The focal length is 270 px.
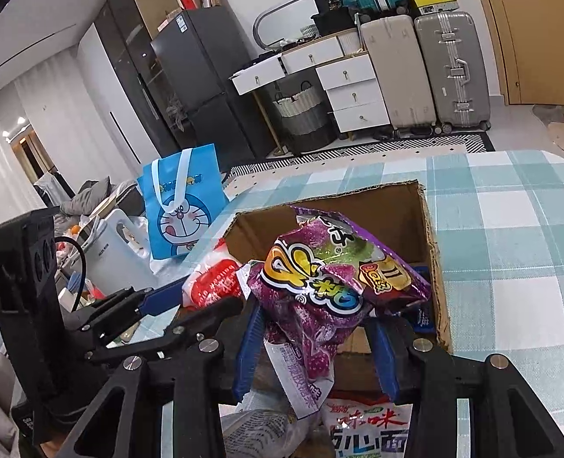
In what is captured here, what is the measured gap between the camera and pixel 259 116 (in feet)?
7.122

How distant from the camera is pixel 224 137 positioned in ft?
7.422

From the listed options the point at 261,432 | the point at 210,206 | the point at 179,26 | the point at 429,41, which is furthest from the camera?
the point at 179,26

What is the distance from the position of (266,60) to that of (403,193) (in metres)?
1.800

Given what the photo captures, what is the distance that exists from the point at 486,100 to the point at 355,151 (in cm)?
95.6

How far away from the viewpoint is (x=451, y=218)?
0.286 meters

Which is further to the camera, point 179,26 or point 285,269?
point 179,26

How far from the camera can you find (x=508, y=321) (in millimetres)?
161

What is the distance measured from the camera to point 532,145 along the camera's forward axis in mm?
925

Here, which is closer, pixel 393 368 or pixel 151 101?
pixel 393 368

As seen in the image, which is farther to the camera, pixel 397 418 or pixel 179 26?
pixel 179 26

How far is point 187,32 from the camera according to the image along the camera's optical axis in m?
1.618

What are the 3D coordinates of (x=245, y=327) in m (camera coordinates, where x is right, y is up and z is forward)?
(-0.014, -0.034, 0.089)

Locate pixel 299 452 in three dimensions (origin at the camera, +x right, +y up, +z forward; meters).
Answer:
(0.007, -0.177, 0.156)

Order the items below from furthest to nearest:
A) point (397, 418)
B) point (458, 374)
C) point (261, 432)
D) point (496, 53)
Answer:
point (496, 53)
point (261, 432)
point (397, 418)
point (458, 374)

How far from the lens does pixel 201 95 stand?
2061 mm

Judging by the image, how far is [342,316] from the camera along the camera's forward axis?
8.7cm

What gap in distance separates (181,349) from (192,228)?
0.550 m

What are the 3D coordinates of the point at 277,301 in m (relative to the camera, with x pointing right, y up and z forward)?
(-0.002, -0.027, 0.096)

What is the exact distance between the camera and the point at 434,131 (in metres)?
1.412

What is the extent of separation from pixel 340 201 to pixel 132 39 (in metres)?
3.108

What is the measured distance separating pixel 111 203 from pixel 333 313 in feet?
5.349

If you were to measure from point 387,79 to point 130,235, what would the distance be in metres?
1.568
